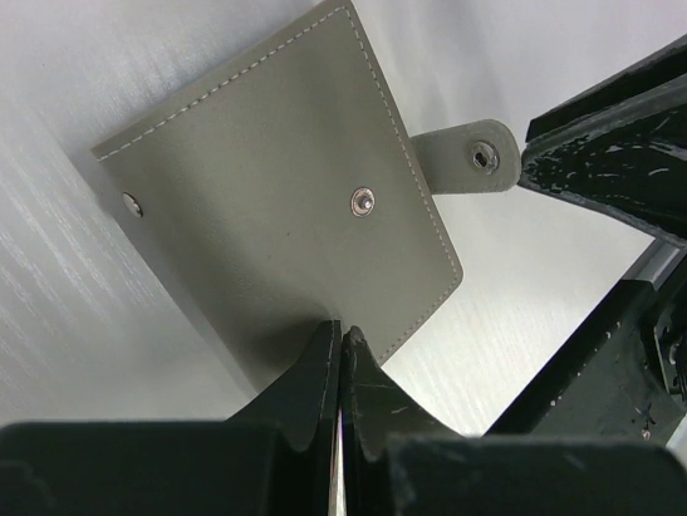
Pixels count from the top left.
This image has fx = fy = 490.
camera to the point at [160, 310] distance pls
Use centimeters. Answer: 13.2
Is the point at [18, 450] nearer to the camera than the point at [584, 74], or the other way round? Answer: point at [18, 450]
Which of these is closer to the viewer: the point at [25, 368] or the point at [657, 266]? Answer: point at [25, 368]
Please estimate how far the point at [160, 310] lies from the point at [422, 226]. Use centimeters. Answer: 8.5
distance the point at [25, 368] and the point at [657, 266]
Use centimeters. Answer: 31.9
Estimate how far from the lens the point at [53, 19] is. Use centimeters. Answer: 11.1
Depth to the point at [422, 226], please. Use centimeters. Answer: 16.2
